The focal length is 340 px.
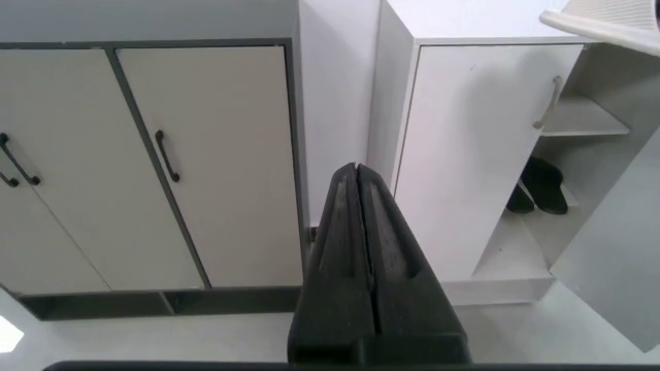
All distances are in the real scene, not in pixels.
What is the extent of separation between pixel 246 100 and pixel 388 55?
31.5cm

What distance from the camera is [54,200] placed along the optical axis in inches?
28.75

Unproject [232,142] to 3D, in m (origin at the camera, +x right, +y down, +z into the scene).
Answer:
(-0.173, -0.088, 0.624)

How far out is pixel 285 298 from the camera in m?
1.036

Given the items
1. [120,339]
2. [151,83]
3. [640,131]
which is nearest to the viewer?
[151,83]

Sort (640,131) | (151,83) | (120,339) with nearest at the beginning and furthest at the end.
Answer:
(151,83)
(640,131)
(120,339)

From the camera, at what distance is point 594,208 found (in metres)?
0.849

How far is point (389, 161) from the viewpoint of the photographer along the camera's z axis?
2.356 ft

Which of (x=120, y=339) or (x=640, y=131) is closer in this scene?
(x=640, y=131)

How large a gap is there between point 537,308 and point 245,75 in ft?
3.702

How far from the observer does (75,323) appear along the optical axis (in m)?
1.062

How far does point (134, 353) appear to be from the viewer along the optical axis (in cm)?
99.8

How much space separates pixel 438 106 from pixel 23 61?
67.2cm

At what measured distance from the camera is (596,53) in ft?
2.737

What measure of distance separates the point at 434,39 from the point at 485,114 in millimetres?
182

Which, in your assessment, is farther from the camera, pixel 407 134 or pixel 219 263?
pixel 219 263

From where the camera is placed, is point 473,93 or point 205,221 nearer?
point 473,93

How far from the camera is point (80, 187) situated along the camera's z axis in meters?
0.703

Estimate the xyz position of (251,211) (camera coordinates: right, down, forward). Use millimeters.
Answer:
(-167, 46, 752)

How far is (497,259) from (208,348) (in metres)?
0.922

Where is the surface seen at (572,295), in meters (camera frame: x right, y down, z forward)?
(0.814, 0.345, 1.115)

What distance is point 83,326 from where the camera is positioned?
1057 millimetres

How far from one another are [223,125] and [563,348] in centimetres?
114.5
